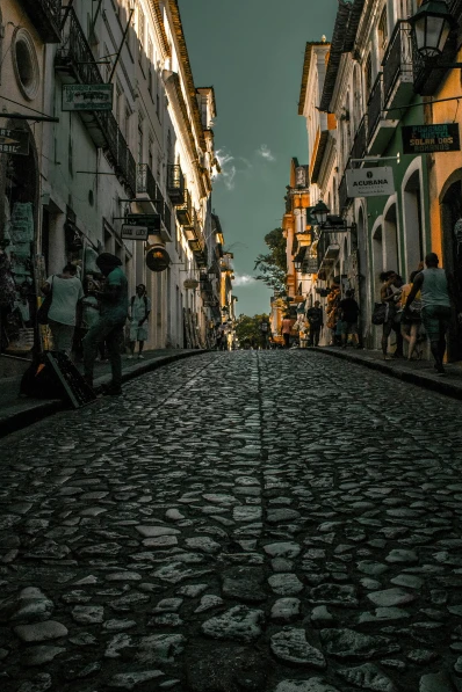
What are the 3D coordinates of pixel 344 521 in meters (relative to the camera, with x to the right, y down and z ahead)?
(0.52, 0.81, 3.53)

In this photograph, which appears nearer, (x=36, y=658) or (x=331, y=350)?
(x=36, y=658)

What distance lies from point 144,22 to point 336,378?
20115mm

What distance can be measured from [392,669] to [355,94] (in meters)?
24.1

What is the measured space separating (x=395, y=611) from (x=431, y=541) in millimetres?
774

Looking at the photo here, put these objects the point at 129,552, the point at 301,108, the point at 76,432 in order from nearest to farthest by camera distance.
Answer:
the point at 129,552, the point at 76,432, the point at 301,108

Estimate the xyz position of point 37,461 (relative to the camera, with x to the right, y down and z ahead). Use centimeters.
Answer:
(-128, 77, 513)

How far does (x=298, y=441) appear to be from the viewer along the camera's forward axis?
5770 mm

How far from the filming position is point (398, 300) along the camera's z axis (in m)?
13.7

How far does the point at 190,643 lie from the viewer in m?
2.28

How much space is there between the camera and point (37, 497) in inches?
161

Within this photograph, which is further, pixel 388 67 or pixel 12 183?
pixel 388 67

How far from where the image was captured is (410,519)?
3523 millimetres

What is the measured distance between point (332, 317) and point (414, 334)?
1518 cm

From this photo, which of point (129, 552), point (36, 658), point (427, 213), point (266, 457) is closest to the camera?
point (36, 658)

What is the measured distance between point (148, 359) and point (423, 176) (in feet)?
22.0

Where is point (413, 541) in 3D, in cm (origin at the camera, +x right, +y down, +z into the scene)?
(76, 82, 320)

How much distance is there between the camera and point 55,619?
2.49 meters

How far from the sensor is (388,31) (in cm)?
1825

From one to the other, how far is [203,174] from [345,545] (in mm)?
50555

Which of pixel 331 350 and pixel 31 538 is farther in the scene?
pixel 331 350

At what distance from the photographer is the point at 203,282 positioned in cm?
5004

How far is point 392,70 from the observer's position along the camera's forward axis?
1582 centimetres
